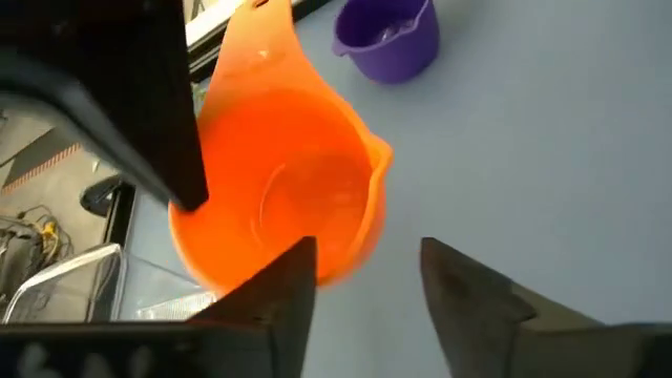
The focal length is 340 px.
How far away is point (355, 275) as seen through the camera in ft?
0.83

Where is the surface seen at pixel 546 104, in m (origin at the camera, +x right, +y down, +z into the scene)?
(0.140, -0.059, 0.228)

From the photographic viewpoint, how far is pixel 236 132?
13.7 centimetres

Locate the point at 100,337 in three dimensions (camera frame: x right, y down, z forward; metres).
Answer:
(-0.025, 0.015, 0.035)

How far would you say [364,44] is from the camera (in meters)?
0.31

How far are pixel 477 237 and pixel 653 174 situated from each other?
3.91 inches

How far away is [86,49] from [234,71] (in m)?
0.05

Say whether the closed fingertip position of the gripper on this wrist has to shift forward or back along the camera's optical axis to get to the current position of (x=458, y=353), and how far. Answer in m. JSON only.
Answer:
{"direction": "back", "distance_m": 0.029}

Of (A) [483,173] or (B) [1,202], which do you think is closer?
(A) [483,173]

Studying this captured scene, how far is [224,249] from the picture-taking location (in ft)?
0.44

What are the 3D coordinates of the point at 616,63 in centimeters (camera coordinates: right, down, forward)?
(17.8, -8.3, 21.6)

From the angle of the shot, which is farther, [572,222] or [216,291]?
[572,222]

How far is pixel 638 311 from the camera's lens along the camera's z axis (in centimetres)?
17.1

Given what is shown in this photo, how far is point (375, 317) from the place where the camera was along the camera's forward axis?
0.23 meters

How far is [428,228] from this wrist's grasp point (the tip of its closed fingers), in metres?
0.14

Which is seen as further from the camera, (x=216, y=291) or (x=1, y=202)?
(x=1, y=202)

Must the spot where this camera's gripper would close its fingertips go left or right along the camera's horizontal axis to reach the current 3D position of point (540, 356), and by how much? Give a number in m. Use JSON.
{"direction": "right", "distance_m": 0.021}

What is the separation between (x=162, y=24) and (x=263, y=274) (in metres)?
0.08

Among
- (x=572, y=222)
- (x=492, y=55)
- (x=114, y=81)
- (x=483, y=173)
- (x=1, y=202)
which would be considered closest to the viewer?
(x=114, y=81)

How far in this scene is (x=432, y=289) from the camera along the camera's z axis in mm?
95

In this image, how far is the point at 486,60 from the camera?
0.26 m

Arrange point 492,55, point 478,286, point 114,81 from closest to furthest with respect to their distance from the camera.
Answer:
point 478,286 < point 114,81 < point 492,55

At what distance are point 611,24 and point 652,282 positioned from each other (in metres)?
0.17

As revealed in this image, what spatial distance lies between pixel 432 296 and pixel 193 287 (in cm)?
29.3

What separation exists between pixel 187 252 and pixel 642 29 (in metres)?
0.29

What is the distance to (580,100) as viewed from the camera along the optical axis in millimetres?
219

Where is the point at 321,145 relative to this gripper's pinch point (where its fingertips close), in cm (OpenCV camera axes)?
(-1.7, -3.9, 3.5)
